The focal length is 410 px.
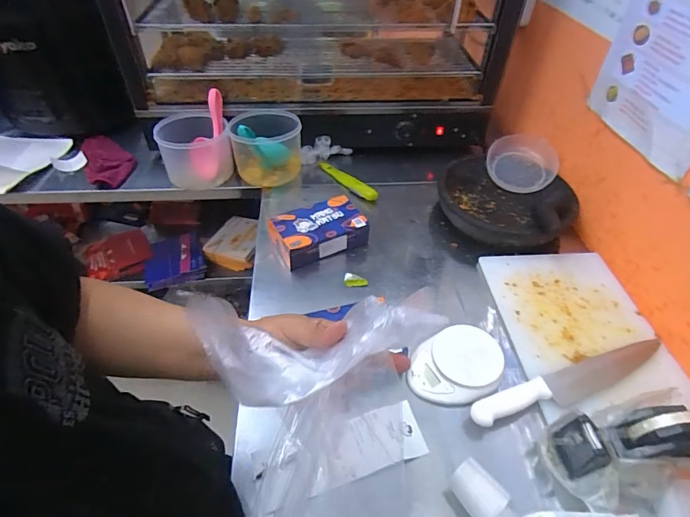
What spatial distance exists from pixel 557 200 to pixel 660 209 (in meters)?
0.204

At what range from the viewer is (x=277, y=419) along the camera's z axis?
1.932 feet

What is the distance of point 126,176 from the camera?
1.031 metres

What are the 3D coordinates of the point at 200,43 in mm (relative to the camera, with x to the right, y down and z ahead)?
(-386, -573, 1101)

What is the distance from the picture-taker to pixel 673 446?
50.7cm

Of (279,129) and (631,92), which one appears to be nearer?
(631,92)

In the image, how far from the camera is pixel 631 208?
0.755 meters

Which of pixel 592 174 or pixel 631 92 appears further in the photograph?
pixel 592 174

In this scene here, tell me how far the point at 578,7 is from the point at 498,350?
2.497 ft

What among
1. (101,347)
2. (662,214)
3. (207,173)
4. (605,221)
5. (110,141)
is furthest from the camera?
(110,141)

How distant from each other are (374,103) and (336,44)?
21.9 cm

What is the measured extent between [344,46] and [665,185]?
0.812 m

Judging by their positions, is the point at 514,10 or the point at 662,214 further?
the point at 514,10

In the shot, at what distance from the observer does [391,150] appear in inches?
43.24

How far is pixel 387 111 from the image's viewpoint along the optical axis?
104.7 cm

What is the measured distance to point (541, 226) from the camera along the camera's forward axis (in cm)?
81.7

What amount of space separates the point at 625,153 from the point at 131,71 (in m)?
1.062

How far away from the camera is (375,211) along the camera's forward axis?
971 mm

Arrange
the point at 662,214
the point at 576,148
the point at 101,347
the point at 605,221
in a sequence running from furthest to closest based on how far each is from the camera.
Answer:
the point at 576,148 > the point at 605,221 > the point at 662,214 > the point at 101,347

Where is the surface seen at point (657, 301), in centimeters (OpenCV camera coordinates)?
(53.2, 7.3, 70.5)

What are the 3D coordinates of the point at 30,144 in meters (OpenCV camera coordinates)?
(-0.837, -0.302, 1.102)

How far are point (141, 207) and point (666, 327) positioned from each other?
4.871 ft

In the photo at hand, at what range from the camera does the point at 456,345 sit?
2.171ft
